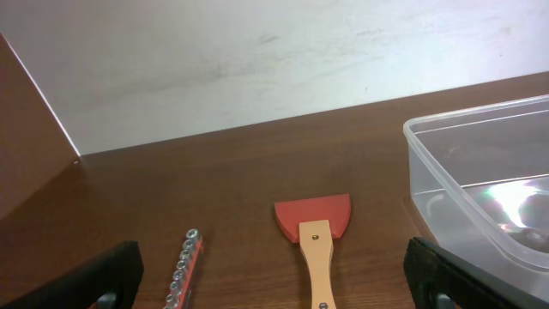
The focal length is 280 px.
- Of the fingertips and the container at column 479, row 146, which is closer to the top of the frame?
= the container at column 479, row 146
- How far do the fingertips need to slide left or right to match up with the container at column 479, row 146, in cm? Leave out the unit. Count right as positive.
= 22.4
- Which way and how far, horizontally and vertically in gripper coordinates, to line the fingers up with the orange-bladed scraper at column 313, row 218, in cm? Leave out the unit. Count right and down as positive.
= 4.5, 14.0
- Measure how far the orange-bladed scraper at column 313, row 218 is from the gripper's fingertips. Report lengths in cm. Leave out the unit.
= 24.3
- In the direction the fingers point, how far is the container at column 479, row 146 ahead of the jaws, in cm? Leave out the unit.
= 20.7
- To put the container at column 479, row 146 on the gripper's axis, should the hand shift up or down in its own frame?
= down
